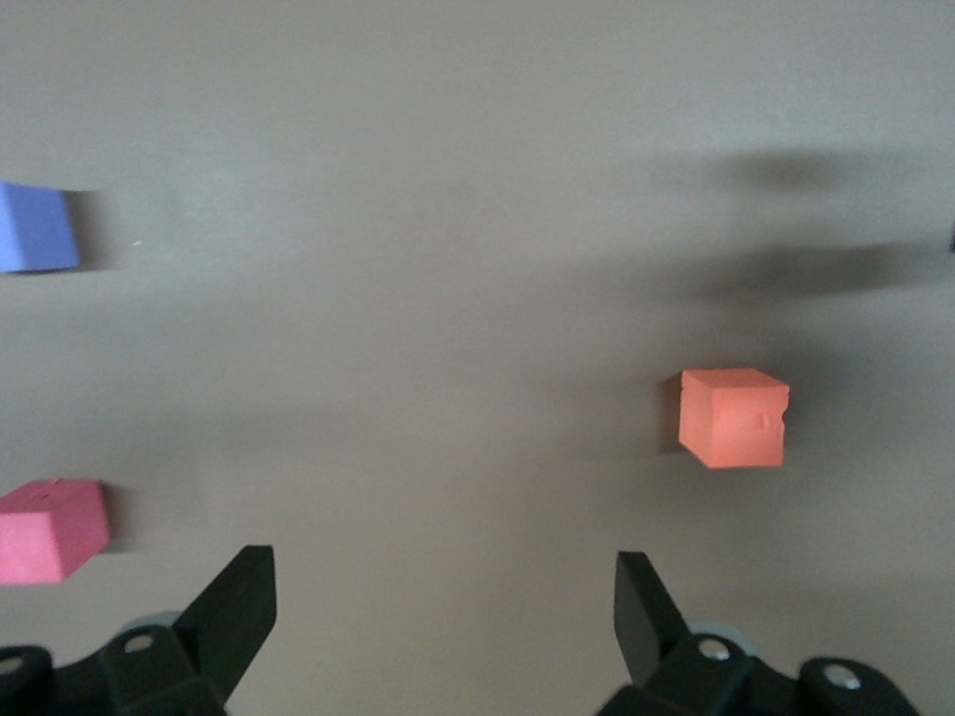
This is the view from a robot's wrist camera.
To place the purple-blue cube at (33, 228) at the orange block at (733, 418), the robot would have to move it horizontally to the right in the image.
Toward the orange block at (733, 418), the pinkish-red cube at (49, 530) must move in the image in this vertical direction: up.
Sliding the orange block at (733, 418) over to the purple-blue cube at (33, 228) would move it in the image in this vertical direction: up.
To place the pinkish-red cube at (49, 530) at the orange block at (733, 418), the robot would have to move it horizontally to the right in the image.
